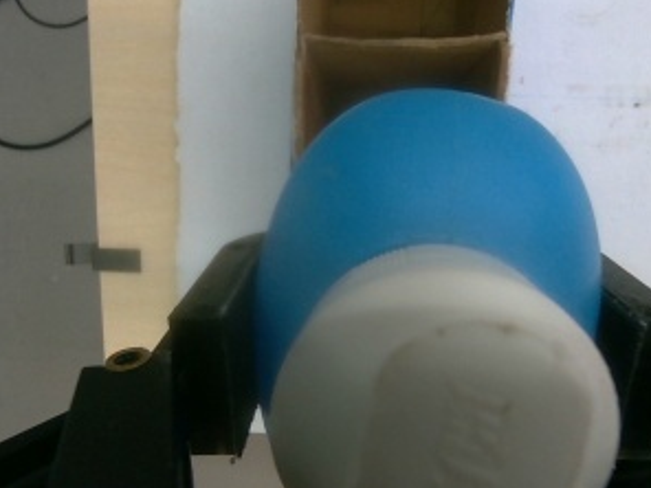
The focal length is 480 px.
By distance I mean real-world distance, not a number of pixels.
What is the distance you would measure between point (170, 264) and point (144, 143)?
0.341 ft

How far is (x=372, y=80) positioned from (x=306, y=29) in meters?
0.09

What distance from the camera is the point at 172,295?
16.69 inches

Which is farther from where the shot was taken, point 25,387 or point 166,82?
point 25,387

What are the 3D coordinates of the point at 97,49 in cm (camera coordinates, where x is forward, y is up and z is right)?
(39.9, 15.9, -18.5)

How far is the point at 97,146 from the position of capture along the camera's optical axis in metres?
0.41

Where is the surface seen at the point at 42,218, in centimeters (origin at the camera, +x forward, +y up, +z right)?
(100.6, 5.1, -57.6)

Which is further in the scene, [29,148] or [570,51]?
[29,148]

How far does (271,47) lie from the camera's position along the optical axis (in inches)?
15.00

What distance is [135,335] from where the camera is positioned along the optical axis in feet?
1.42

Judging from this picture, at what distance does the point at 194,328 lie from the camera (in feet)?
0.24

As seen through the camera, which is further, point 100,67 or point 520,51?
point 100,67

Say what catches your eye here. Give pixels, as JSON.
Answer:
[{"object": "matt white cap", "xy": [445, 401]}, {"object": "blue bottle", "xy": [429, 194]}]

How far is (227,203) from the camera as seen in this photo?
39.8cm

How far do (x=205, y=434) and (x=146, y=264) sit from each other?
1.210 ft

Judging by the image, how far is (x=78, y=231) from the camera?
100.1cm

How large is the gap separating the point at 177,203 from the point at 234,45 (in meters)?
0.14

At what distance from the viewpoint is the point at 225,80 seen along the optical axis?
0.39m
